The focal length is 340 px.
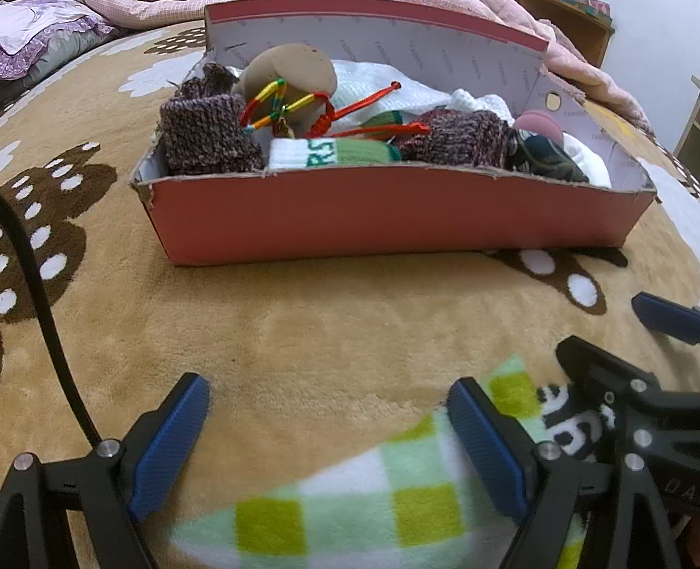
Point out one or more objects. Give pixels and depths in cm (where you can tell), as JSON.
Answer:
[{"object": "blanket", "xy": [313, 330], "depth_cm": 12.2}, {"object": "black cable", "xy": [34, 286]}, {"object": "green-and-white sock", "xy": [335, 153], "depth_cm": 12.5}, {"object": "red cardboard box", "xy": [395, 220], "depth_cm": 13.0}]

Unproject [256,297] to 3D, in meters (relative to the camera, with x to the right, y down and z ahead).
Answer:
(-0.037, 0.005, 0.129)

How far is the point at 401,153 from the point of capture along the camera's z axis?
0.143 metres

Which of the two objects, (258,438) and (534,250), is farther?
(534,250)

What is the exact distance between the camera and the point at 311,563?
0.232 ft

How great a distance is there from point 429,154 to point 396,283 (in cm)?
6.1

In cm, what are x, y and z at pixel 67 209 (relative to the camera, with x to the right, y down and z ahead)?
(-18.0, -5.0, 15.5)

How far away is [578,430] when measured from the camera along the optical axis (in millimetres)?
103

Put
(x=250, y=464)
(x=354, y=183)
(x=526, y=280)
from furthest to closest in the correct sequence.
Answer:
(x=526, y=280) → (x=354, y=183) → (x=250, y=464)

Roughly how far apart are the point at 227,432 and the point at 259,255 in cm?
7.2

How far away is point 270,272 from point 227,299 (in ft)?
0.071

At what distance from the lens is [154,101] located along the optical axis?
261 mm

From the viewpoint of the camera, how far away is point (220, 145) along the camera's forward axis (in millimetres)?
113

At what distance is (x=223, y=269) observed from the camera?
13.6 centimetres

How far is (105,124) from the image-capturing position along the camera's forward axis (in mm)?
238

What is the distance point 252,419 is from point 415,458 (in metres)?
0.054

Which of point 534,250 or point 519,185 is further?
point 534,250

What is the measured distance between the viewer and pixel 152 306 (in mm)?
120
